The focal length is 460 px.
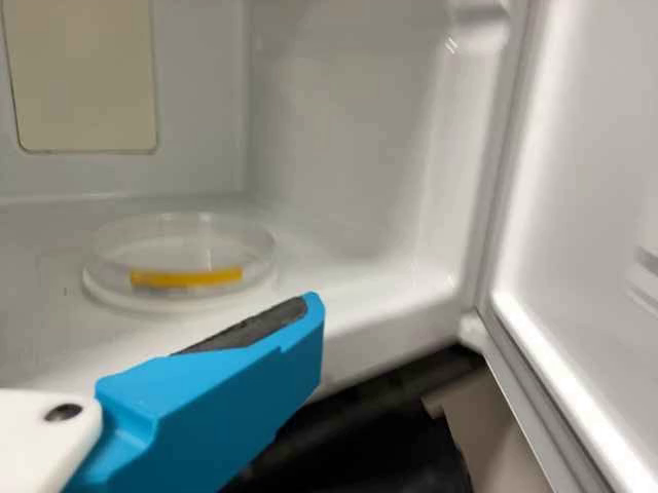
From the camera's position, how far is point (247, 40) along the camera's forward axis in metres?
0.399

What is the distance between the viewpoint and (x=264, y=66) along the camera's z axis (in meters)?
0.392

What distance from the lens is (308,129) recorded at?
0.354 meters

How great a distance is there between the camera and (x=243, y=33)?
39.6 centimetres

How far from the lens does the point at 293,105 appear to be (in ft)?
1.208

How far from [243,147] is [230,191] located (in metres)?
0.043

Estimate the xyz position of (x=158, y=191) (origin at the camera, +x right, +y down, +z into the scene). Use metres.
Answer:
(-0.147, -0.047, 0.403)

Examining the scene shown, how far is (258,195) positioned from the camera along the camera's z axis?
420 millimetres

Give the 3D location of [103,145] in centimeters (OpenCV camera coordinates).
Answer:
(-17.9, -8.0, 37.0)

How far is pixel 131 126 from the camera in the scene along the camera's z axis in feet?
1.233

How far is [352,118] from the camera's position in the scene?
316mm

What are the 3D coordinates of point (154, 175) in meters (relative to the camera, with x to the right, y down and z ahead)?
(-0.149, -0.060, 0.398)

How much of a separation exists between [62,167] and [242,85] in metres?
0.162

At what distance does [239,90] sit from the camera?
0.413m
